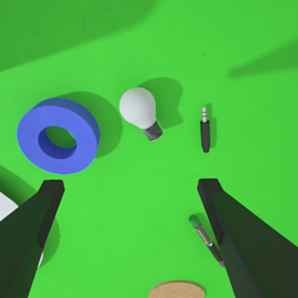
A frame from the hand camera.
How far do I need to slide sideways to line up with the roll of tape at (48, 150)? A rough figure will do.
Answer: 7 centimeters to the left.
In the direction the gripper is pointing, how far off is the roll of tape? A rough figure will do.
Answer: About 9 centimeters.
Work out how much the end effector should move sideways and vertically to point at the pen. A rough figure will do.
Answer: 9 centimeters to the right; 16 centimeters down.
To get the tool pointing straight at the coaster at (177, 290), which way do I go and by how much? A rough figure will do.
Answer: 7 centimeters to the right; 29 centimeters down.
